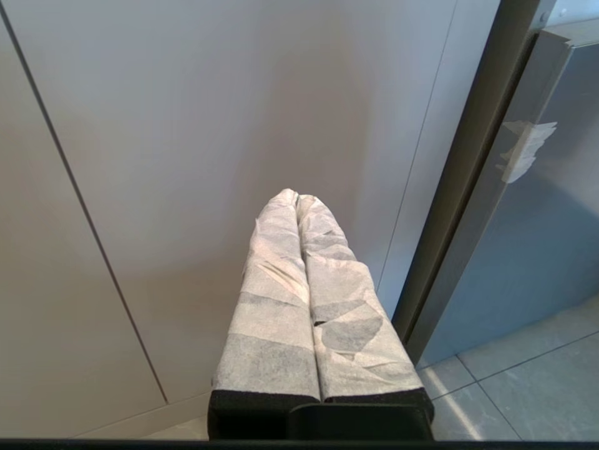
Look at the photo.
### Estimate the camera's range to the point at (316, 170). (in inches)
21.9in

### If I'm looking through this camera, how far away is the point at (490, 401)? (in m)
1.002m

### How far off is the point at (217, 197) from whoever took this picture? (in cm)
51.1cm

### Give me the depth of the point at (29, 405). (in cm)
62.4cm

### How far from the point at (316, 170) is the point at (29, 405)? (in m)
0.603m

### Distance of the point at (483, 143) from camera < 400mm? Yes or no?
No

